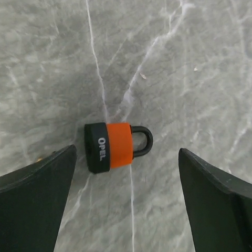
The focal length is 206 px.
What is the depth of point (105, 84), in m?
0.208
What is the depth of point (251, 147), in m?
0.314
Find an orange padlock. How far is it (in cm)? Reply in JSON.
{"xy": [116, 148], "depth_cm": 19.0}
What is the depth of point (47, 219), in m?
0.103
